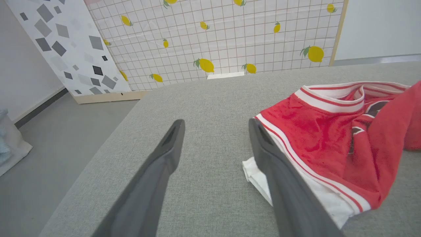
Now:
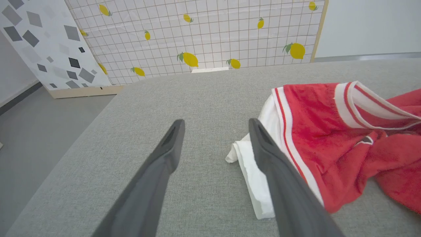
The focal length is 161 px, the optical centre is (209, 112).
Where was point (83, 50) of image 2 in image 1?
[106, 59]
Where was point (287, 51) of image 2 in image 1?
[305, 54]
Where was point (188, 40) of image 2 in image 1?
[204, 46]
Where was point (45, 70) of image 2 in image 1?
[71, 77]
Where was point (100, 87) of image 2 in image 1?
[121, 93]
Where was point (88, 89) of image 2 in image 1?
[110, 95]
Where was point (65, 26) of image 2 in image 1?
[90, 36]
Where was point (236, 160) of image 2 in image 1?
hidden
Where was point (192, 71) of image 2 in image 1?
[208, 76]
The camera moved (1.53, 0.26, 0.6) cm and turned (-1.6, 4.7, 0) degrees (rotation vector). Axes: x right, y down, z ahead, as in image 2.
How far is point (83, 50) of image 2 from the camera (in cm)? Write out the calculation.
Same point in image 1: (106, 59)
Lens distortion: small
Without the rotation = (106, 59) rotated by (1.6, -4.7, 0) degrees = (85, 51)
Shift in x = 85 - 83 = 2 px, too small to triangulate
Depth by eye ≈ 94.0 cm
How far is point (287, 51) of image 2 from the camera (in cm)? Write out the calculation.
Same point in image 1: (305, 54)
Lens distortion: small
Without the rotation = (305, 54) rotated by (1.6, -4.7, 0) degrees = (289, 52)
Shift in x = 289 - 287 = 2 px, too small to triangulate
Depth by eye ≈ 87.1 cm
